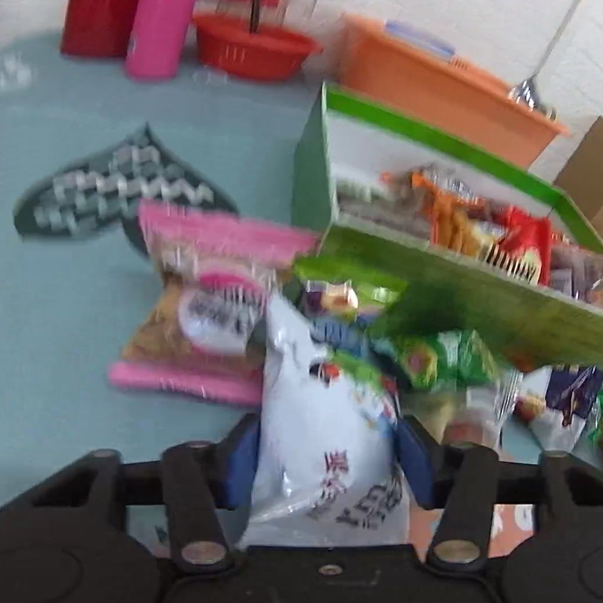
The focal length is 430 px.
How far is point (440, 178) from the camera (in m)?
0.32
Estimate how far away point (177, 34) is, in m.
0.36
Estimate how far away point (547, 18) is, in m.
0.55
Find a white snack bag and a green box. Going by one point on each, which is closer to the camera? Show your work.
White snack bag: at (327, 486), depth ≈ 12.6 cm
Green box: at (353, 139), depth ≈ 34.8 cm
Compare the depths: 12.6 < 34.8
Closer to the camera: white snack bag
